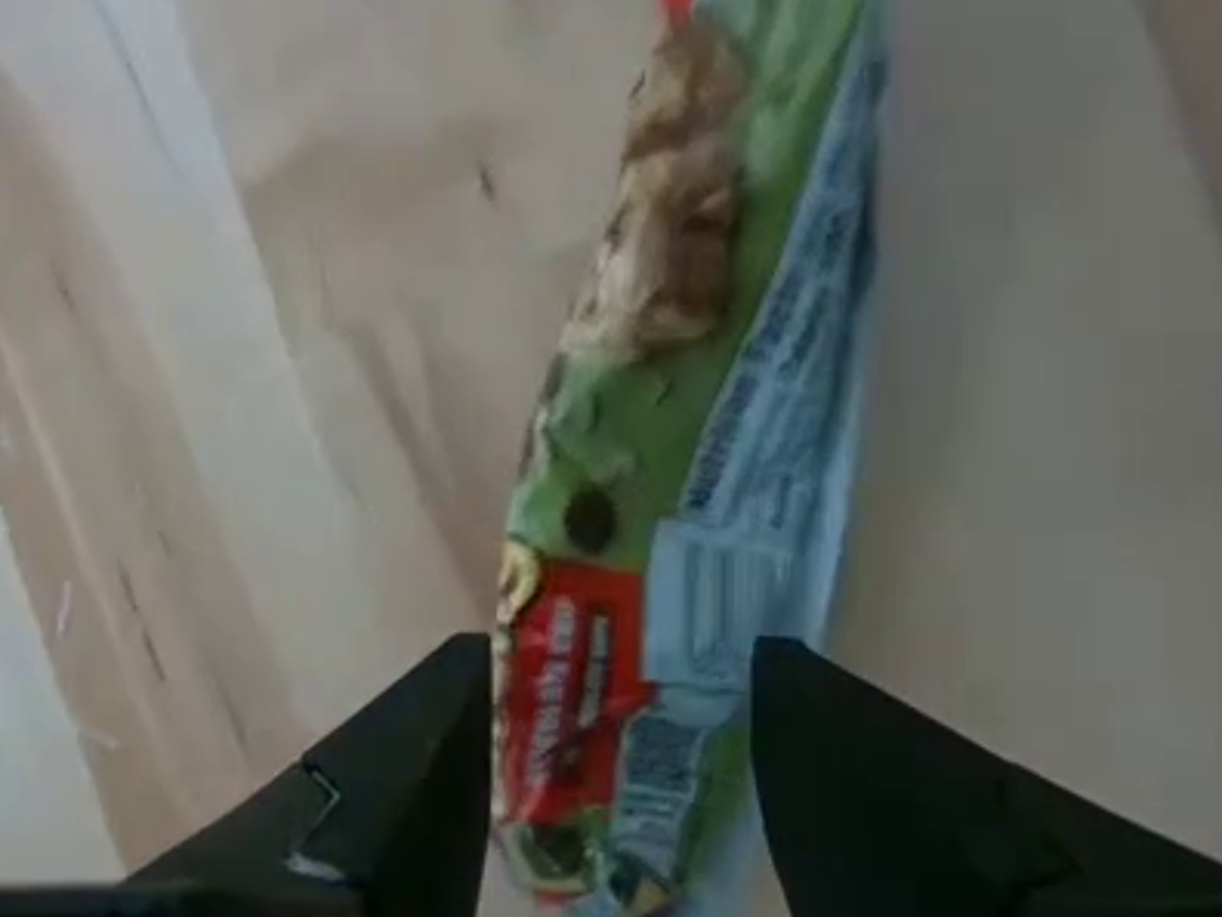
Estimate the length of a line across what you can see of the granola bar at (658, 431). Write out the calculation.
True span ≈ 4.0 cm
Opposite edges: (535, 412), (849, 461)
Span in the image = √((849 − 535)² + (461 − 412)²) = 318 px
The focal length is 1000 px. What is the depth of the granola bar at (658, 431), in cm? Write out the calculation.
Depth = focal length × true span / span in the image = 1000 × 4.0 / 318 = 12.6 cm
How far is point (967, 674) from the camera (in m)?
0.136
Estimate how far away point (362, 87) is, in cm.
13.8
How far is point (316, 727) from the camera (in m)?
0.139
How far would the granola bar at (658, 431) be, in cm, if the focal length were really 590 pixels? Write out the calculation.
Depth = focal length × true span / span in the image = 590 × 4.0 / 318 = 7.4 cm
